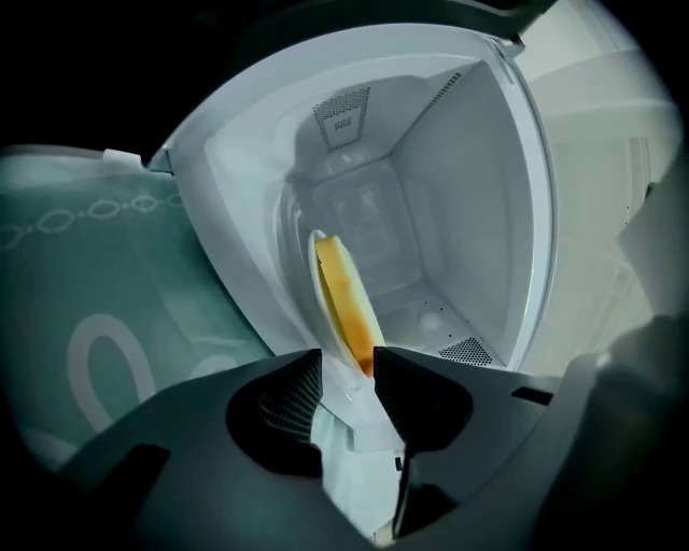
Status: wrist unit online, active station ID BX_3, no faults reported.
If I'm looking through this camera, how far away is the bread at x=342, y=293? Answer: approximately 0.126m
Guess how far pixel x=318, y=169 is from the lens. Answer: approximately 0.250m
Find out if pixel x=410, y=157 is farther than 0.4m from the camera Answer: nope
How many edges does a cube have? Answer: A cube has twelve edges.
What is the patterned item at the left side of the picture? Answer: It looks like a green cloth or covering with pale loop designs.
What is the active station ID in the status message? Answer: BX_3
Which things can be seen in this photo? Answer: Open microwave, plate, bread, green patterned covering, gripper
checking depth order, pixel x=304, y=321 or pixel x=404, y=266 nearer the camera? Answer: pixel x=304, y=321
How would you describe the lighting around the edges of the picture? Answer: Dark, with black corners
